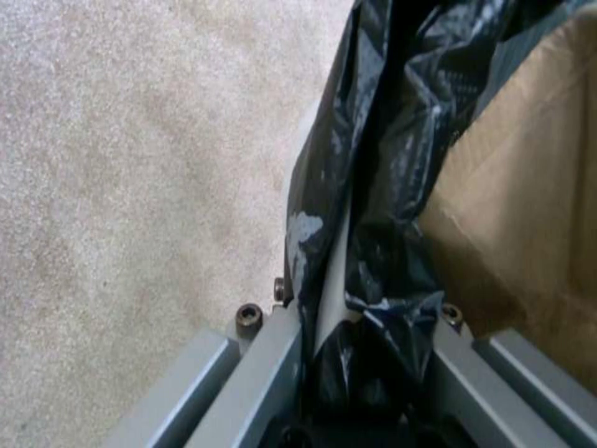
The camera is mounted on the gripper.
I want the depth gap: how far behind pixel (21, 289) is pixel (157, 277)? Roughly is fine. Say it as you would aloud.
Ten centimetres
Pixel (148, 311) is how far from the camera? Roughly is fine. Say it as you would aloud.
Thirty-eight centimetres
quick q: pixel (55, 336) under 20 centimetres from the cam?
Nope
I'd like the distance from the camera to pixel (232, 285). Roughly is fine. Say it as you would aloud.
Forty-seven centimetres
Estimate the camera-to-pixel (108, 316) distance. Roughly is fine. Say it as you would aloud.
Thirty-five centimetres
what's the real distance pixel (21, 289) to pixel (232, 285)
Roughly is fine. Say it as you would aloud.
Twenty-five centimetres
